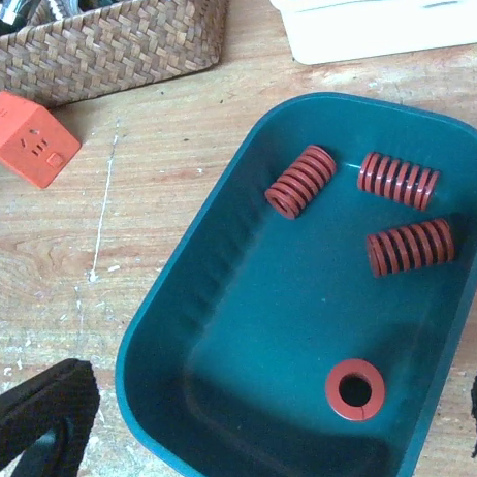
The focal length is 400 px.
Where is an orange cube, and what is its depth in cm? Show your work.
Pixel: (28, 137)
Edges: (4, 164), (42, 107)
Span in the image = sqrt((42 - 4)**2 + (164 - 107)**2) = 69 px
True span ~ 6.1 cm
Depth = focal length * true span / span in the image = 400 * 6.1 / 69 = 35.4 cm
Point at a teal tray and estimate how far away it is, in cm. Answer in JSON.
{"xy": [212, 314], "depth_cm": 28.3}
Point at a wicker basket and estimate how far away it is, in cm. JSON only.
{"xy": [98, 45], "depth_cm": 36.8}
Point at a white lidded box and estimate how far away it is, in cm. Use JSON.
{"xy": [418, 19], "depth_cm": 33.1}
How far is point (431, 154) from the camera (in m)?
0.273
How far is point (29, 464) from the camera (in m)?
0.081
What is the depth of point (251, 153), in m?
0.276
